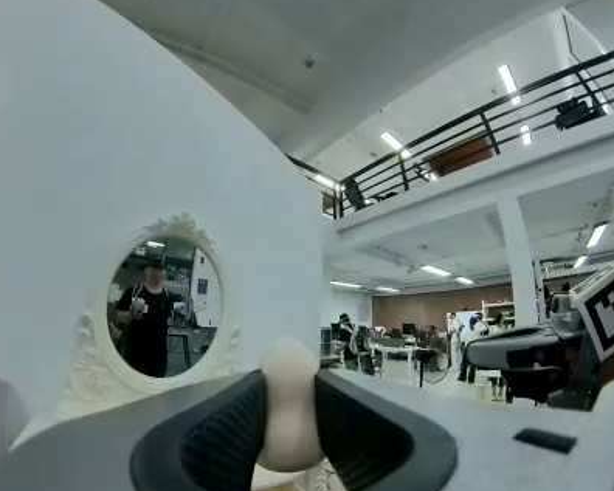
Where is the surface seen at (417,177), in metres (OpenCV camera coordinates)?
(1.629, -1.005, 3.266)

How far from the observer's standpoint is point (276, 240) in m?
1.198

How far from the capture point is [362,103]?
4194 mm

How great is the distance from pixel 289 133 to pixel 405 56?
3.252 meters

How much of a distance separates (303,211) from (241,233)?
45.3 cm

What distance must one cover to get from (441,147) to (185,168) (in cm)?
337.3

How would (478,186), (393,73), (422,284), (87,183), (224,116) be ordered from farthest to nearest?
(422,284)
(393,73)
(478,186)
(224,116)
(87,183)

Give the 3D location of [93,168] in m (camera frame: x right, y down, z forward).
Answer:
(-0.830, -0.324, 0.691)

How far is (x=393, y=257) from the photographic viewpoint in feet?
15.249

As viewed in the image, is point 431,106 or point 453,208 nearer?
point 453,208

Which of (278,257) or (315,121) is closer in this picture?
(278,257)

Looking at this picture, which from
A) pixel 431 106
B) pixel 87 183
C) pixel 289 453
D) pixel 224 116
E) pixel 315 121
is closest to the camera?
pixel 289 453

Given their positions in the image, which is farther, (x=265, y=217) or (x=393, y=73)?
(x=393, y=73)

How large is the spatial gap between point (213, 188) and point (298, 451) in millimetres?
1089

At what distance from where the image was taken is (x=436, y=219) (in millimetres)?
2703

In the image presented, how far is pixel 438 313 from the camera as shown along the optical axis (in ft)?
20.238

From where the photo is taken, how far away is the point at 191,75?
1.087 m

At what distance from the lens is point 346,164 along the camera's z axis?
6.180 metres

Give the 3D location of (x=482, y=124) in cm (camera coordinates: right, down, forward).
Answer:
(220.2, -151.2, 242.5)

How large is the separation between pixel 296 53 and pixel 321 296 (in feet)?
14.720

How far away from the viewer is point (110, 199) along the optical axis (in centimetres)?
71.9

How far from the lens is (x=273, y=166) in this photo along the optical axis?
4.307 feet

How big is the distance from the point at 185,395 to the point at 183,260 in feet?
3.051
